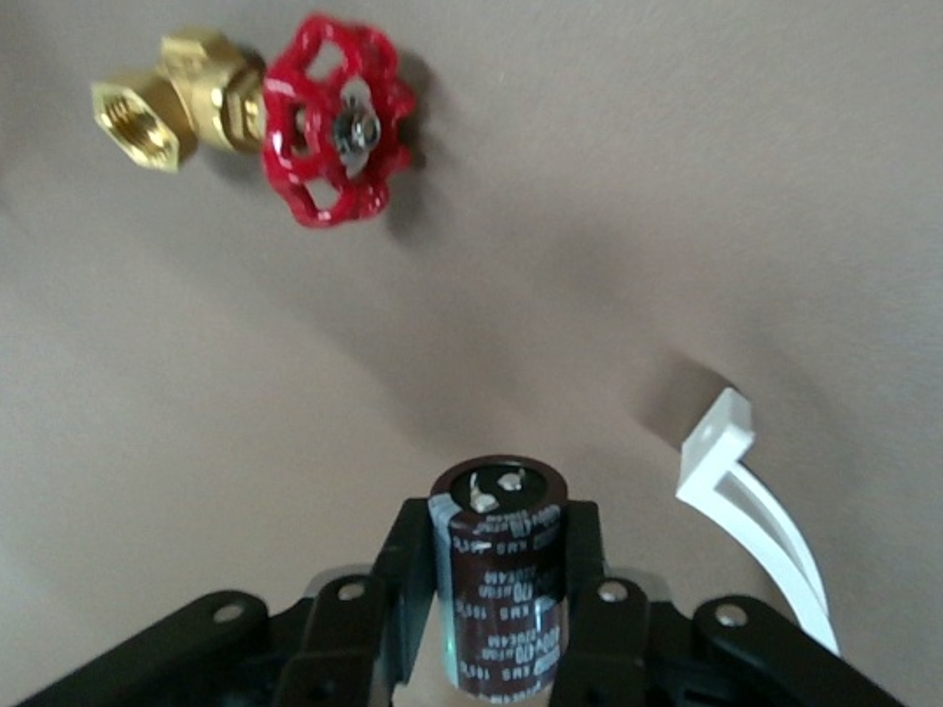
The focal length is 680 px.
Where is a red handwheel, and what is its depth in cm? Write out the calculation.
Position in the image: (331, 132)
Edge pixels: (338, 21), (338, 223)
Size in pixels = 223 - 21 = 202 px
Physical size ≈ 4.6 cm
Depth = focal length × physical size / size in pixels = 680 × 4.6 / 202 = 15.5 cm
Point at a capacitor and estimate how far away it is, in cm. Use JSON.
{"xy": [497, 508], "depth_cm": 13.9}
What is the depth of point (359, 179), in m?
0.169
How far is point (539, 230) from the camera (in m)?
0.191
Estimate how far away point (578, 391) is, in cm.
20.3
